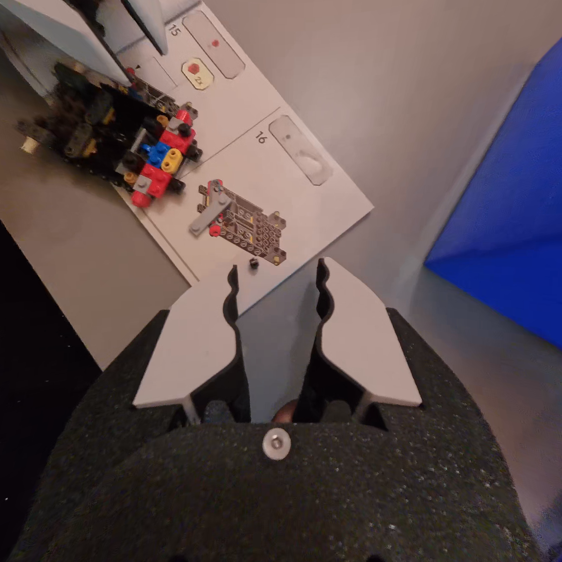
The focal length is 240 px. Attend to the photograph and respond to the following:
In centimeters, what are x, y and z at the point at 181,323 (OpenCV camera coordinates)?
(-3.6, 1.5, 8.6)

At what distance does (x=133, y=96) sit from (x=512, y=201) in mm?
227

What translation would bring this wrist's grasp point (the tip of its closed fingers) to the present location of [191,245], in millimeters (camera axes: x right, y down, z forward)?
(-57, -13, 10)

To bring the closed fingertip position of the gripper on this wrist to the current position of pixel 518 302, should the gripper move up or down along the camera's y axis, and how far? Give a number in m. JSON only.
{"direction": "down", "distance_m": 0.022}

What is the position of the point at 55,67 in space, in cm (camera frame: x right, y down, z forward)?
(-13.5, -12.8, 14.1)

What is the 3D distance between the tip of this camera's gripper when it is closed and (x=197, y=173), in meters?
0.08

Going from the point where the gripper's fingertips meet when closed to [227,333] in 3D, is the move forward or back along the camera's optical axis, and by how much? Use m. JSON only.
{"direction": "back", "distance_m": 0.062}

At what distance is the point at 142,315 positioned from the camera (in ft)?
0.49

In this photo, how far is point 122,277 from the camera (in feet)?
0.50

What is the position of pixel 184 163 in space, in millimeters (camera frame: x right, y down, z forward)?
(-64, -78, 157)

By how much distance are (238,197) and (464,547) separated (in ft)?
0.54

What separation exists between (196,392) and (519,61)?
30.5cm

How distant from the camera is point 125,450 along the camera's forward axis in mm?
52

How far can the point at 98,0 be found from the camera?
161 millimetres

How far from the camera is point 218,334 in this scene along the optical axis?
0.266ft

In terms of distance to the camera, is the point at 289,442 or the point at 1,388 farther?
the point at 1,388

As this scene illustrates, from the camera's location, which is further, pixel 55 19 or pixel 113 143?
pixel 113 143

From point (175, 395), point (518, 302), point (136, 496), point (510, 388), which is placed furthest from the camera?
point (510, 388)

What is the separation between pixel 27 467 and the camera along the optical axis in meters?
0.17

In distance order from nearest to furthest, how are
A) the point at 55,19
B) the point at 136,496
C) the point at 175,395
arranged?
1. the point at 136,496
2. the point at 175,395
3. the point at 55,19

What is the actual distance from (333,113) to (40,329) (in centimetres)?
26.2

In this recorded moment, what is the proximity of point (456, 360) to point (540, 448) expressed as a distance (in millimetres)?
78

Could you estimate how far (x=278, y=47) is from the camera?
0.17m

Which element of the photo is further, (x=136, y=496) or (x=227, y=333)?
(x=227, y=333)

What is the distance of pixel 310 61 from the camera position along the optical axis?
170mm

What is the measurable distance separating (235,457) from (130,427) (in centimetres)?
2.8

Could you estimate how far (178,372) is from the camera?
0.226ft
